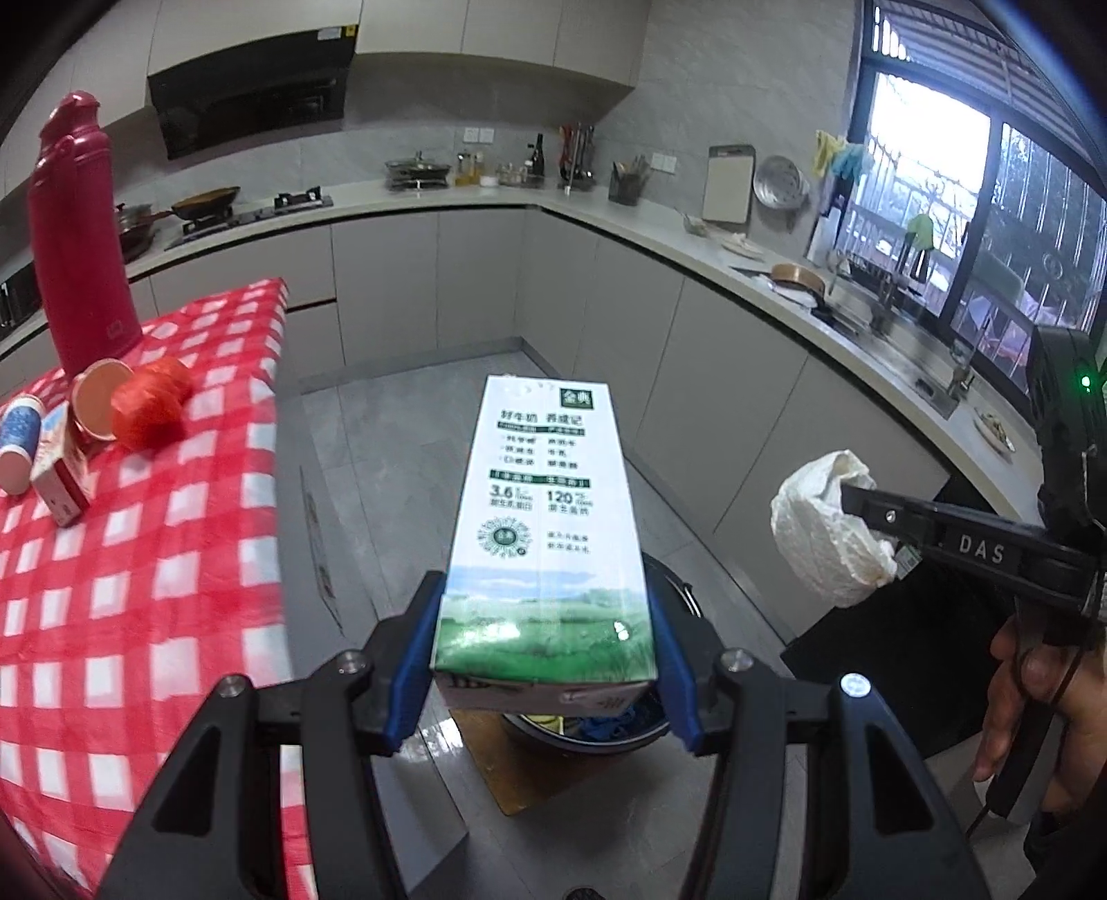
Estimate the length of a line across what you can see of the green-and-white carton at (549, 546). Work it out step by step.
Actual size ≈ 5.1 cm
Edge pixels: (454, 539), (639, 554)
Size in the image = √((639 − 454)² + (554 − 539)²) = 186 px
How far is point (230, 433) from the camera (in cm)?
24.8
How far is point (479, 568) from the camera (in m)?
0.107
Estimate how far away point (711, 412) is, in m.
1.157
